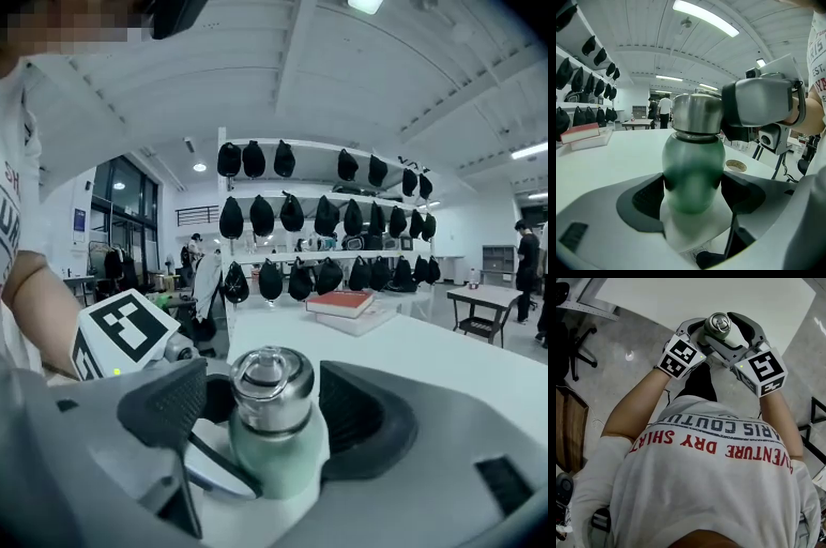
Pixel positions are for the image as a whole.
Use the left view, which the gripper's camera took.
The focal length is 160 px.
please estimate depth for the steel lid at (x=269, y=385)
A: 0.15 metres B: 0.29 metres C: 0.08 metres D: 0.04 metres
C
Measure the straight-line distance from the steel lid at (x=269, y=385) to the surface at (x=211, y=292).
A: 2.70 metres B: 1.37 metres
B
depth from camera for the surface at (x=312, y=162)
A: 1.23 metres B: 1.99 metres C: 3.22 metres
A
Find the depth of the surface at (x=163, y=261).
A: 3.33 metres B: 5.33 metres
B
Camera distance of the surface at (x=157, y=283)?
A: 2.57 metres B: 8.06 metres C: 14.28 metres D: 4.55 metres
D
Tell me if the surface at (x=129, y=186) is nearer to the camera than 3 metres.
A: No B: Yes
A
Find which of the surface at (x=211, y=292) and the surface at (x=181, y=168) lies farther from the camera.
A: the surface at (x=211, y=292) B: the surface at (x=181, y=168)
B
Check whether the distance from the camera to the surface at (x=388, y=394) exceeds 0.1 metres.
A: Yes B: No
B
